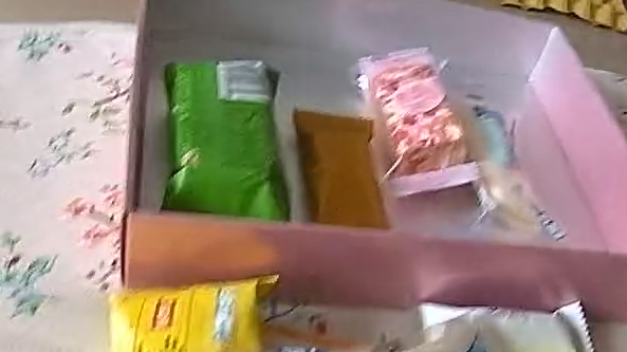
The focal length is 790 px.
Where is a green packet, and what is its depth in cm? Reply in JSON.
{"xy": [221, 143], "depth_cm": 31.4}
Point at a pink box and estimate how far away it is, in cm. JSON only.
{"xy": [401, 264], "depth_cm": 31.0}
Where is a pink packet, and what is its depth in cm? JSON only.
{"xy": [417, 116], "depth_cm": 37.0}
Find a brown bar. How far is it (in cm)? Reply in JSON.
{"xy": [343, 169], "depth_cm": 36.4}
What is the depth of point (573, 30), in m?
1.181
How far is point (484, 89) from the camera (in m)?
0.452
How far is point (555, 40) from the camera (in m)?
0.435
